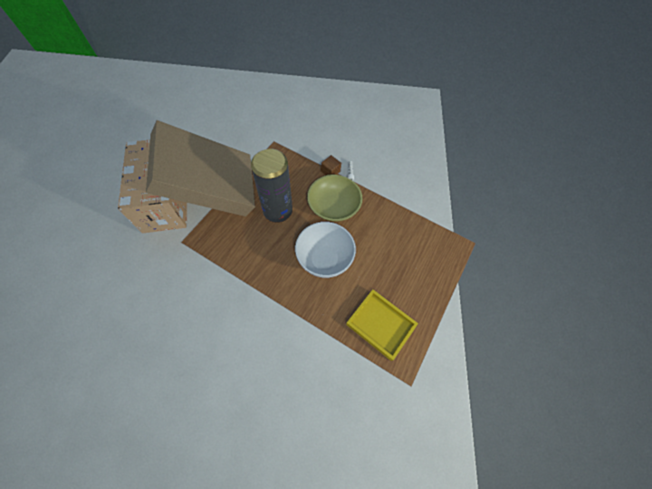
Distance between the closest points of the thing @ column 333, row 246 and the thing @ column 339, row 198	2.0 centimeters
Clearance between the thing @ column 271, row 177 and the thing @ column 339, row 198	2.8 centimeters
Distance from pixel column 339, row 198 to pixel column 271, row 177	17.2 centimeters
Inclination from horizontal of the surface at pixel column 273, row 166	0 degrees
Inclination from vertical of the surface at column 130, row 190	90 degrees
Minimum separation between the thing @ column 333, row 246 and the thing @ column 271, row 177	5.3 centimeters
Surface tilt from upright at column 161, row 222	0 degrees
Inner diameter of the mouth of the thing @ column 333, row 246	9.0 centimeters
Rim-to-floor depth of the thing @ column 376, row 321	0.9 centimeters
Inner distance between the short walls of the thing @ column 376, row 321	7.6 centimeters
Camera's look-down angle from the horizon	64 degrees
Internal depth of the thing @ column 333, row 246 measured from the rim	3.9 centimeters
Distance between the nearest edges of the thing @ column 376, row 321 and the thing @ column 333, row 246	5.3 centimeters
